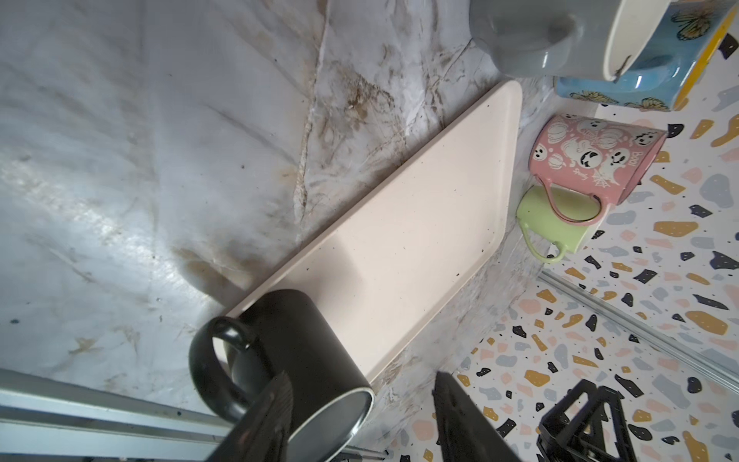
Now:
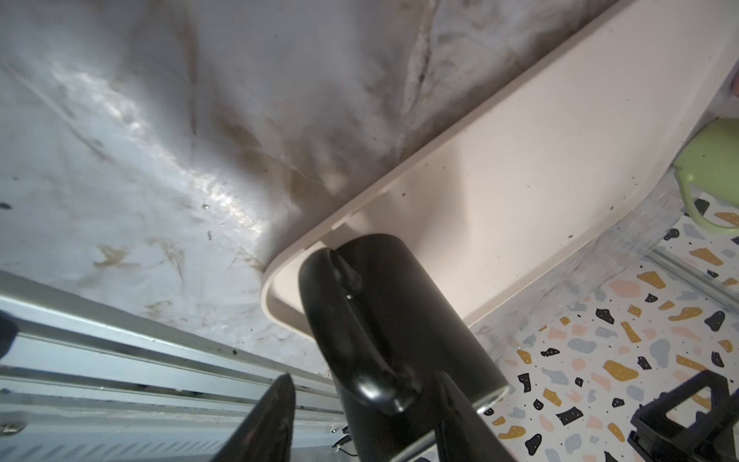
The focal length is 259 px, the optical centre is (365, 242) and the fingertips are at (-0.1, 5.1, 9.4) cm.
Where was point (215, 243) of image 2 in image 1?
[164, 323]
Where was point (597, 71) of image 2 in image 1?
[423, 180]
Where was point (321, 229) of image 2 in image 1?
[248, 299]
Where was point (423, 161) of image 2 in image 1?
[317, 247]
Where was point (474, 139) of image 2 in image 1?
[351, 229]
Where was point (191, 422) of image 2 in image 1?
out of view
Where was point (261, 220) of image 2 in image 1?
[200, 302]
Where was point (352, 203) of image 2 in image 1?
[270, 279]
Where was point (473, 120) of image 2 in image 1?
[347, 218]
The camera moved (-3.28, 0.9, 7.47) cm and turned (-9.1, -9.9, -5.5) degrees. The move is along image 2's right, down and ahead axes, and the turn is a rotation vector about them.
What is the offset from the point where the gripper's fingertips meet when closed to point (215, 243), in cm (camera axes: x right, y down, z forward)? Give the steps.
In image 1: (164, 323)
Lens distortion: small, but non-square pixels can throw off triangulation
Depth ≈ 12.4 cm
Right of the camera = (x - centre x) × depth / focal length = (215 - 365) × 12.4 / 259 = -7.2 cm
Down from the camera = (y - centre y) × depth / focal length = (243 - 242) × 12.4 / 259 = 0.0 cm
From the fingertips = (right, down, depth) - fingertips = (-7.2, 0.0, 12.4) - (-0.1, 5.1, 9.4) = (-7.1, -5.1, 3.0) cm
Between the fingers? no
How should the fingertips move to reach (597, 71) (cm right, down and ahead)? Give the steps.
In image 1: (423, 180)
Lens distortion: small
Corrected for the turn = (423, 180) rotated by (9.1, 9.9, 5.5) degrees = (486, 138)
Disparity in x = 486 - 597 = -111 px
Pixels from centre = 486 - 365 = 121 px
Depth = (focal length × move right - pixels from centre × move ahead) / disparity = (259 × (-3.28) - 121 × 7.47) / (-111) = (-849.52 - 903.87) / (-111) = -1753.39 / (-111) = 15.8 cm
Right of the camera ≈ 14.2 cm
Down from the camera ≈ -9.8 cm
From the fingertips = (right, down, depth) - fingertips = (14.2, -9.8, 15.8) - (-0.1, 5.1, 9.4) = (14.3, -14.9, 6.4) cm
Between the fingers? no
